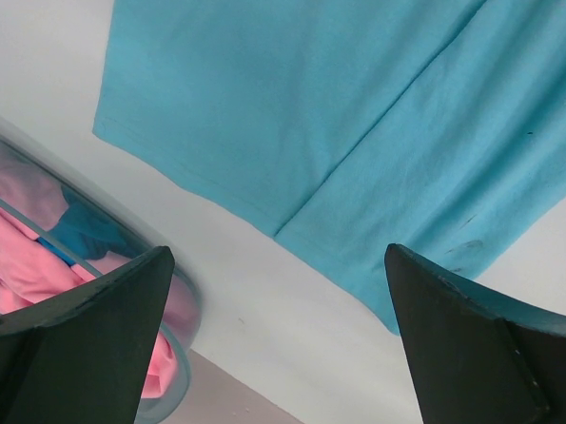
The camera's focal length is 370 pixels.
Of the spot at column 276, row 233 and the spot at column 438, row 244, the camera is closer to the spot at column 438, row 244.
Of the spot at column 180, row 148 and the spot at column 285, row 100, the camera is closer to the spot at column 285, row 100.
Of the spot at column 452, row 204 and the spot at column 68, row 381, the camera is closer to the spot at column 68, row 381.
